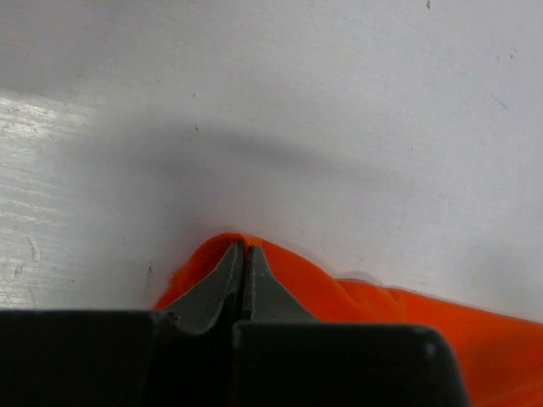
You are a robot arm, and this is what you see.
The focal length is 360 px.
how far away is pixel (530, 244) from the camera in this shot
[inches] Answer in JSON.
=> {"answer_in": 11.1}
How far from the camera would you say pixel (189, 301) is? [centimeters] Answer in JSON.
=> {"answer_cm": 8.6}
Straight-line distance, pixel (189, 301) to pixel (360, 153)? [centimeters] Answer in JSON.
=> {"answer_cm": 14.0}
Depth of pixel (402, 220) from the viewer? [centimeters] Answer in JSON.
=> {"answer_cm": 21.7}
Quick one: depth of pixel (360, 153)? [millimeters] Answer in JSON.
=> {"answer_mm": 196}
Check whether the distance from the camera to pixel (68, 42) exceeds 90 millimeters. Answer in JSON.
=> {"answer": true}
